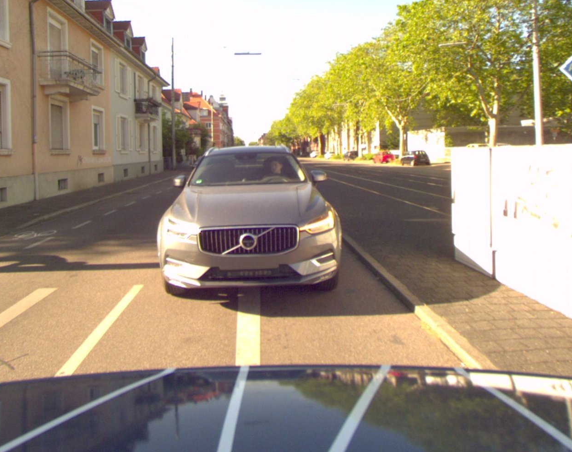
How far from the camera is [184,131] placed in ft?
133

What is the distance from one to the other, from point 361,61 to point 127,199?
34.7 metres

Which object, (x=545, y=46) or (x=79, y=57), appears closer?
(x=79, y=57)

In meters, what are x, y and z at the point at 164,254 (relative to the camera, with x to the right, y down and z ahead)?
(-1.20, 0.27, 4.02)

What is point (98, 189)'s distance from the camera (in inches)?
730

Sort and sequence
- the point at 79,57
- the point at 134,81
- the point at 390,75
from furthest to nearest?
the point at 390,75 → the point at 134,81 → the point at 79,57

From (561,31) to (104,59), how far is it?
27070 mm

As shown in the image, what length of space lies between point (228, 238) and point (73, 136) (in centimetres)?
1517

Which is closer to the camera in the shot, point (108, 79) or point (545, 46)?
point (108, 79)

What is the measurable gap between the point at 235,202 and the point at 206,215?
1.89ft

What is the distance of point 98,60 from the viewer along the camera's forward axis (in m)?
18.8

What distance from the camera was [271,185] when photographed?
6.20m

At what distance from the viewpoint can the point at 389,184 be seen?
1822 cm

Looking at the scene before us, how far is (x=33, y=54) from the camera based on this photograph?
12.5 metres

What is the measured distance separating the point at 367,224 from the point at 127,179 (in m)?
18.4

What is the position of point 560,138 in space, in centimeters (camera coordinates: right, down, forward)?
(2821, -944, 4569)

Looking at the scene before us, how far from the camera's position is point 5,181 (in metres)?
11.5

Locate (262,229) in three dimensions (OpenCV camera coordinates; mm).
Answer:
(-253, 23, 4028)

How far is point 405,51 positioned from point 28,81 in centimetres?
2248

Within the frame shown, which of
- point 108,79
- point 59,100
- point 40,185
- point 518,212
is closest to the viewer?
point 518,212

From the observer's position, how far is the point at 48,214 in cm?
1126

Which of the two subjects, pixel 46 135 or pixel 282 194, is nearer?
pixel 282 194

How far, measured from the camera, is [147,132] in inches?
1099
